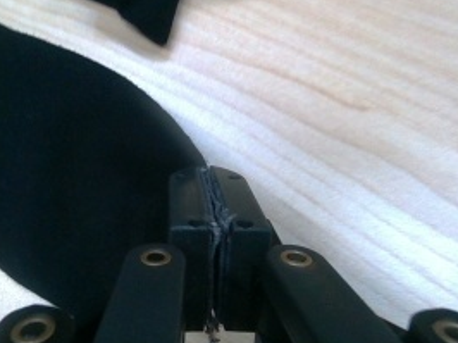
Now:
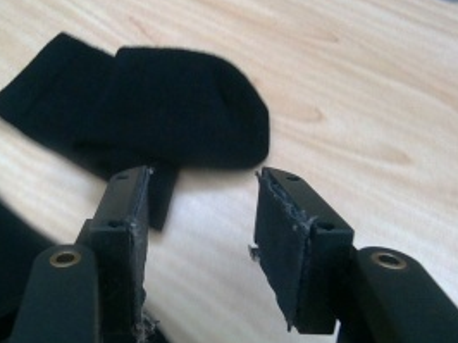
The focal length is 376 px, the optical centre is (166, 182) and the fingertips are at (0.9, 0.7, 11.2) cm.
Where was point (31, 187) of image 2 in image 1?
[27, 17]
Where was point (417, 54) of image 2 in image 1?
out of view
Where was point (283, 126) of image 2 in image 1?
out of view
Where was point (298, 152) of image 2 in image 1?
out of view
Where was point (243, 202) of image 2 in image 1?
[260, 11]
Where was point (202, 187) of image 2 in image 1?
out of view
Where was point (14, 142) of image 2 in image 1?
out of view
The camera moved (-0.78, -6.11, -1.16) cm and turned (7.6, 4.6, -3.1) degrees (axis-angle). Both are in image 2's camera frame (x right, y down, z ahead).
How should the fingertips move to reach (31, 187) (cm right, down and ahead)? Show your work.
Match in image 1: (27, 17)
Lens distortion: small
Without the rotation = (27, 17) rotated by (-7.6, -4.6, 3.1) degrees = (7, 62)
Parallax in y = 62 - 187 = -125 px
Pixels from centre = 62 - 182 = -120 px
Depth = (focal length · move down - pixels from centre · move ahead) / parallax = (376 · (-6.11) - (-120) · (-1.16)) / (-125) = (-2297.36 - 139.2) / (-125) = -2436.56 / (-125) = 19.5 cm
Right of the camera = (x - centre x) · depth / focal length = (31 - 166) · 19.5 / 376 = -7.0 cm
Down from the camera = (y - centre y) · depth / focal length = (187 - 182) · 19.5 / 376 = 0.3 cm
Offset = (right, down, depth) - fingertips = (-7.0, 0.3, 19.5) - (0.9, 0.7, 11.2) = (-7.9, -0.4, 8.3) cm
Between the fingers? no
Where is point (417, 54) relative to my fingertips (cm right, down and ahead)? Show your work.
Match in image 1: out of view, so can't triangulate
Depth by eye ≈ 23.4 cm
Right of the camera ≈ 15.8 cm
Down from the camera ≈ -8.1 cm
Offset = (right, down, depth) - fingertips = (15.8, -8.1, 23.4) - (0.9, 0.7, 11.2) = (14.9, -8.8, 12.2) cm
Between the fingers? no
